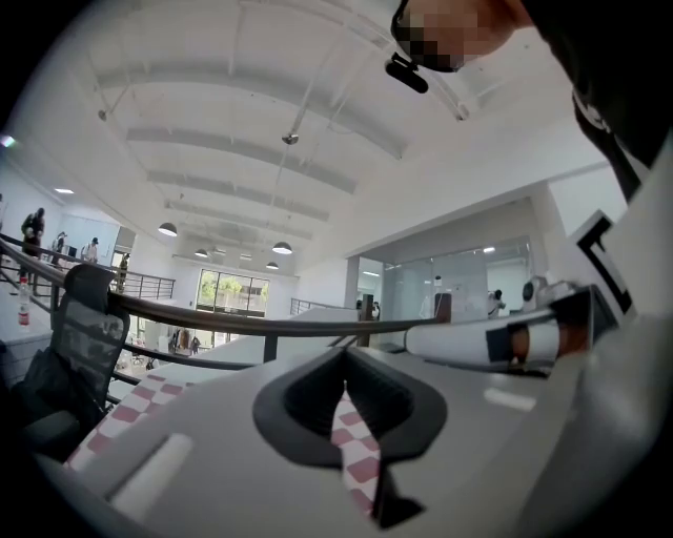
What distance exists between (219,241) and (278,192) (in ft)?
9.533

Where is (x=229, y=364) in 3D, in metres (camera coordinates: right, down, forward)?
(-0.489, 0.424, 0.568)

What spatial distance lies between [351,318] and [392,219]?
1.676 metres

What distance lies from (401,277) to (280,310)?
389.9 centimetres

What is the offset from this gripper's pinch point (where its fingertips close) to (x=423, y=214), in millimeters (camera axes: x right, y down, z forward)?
(1038, -736, 1684)

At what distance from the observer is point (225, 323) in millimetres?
573

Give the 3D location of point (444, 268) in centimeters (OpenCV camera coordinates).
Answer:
(243.9, -2.6, 331.2)

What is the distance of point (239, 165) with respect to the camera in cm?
261.9

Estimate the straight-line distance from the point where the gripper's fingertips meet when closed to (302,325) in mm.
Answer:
695

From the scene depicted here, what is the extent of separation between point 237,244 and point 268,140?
3.686 m

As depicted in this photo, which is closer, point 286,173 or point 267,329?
point 267,329

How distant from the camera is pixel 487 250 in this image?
2511 millimetres

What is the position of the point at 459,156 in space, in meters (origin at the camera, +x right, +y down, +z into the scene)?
(1.403, -1.335, 1.365)

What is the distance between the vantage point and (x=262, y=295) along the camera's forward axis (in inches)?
196.16

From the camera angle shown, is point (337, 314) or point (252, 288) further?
point (252, 288)

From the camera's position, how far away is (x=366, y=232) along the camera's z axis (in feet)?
9.198

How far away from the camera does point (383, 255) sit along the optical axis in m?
3.992

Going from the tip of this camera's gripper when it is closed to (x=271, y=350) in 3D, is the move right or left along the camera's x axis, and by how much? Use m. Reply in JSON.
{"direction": "left", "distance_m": 0.322}

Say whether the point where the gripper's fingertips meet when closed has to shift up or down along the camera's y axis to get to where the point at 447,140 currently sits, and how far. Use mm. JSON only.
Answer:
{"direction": "up", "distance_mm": 1730}

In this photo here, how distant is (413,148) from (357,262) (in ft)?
8.734

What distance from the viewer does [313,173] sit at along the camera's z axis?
288.3 cm

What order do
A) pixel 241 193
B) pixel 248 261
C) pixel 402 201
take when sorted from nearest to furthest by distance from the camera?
pixel 402 201
pixel 241 193
pixel 248 261

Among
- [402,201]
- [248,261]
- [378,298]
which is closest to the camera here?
[402,201]

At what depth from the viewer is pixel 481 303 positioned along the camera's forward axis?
8.221 feet

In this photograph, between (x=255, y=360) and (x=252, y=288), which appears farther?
(x=252, y=288)

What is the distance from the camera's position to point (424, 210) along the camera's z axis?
5.860 ft

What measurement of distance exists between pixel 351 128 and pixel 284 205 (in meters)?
2.546
